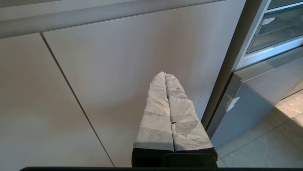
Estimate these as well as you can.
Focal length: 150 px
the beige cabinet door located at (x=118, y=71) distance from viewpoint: 418 millimetres
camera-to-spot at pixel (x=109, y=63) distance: 391 millimetres
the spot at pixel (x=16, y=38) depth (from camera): 277 millimetres
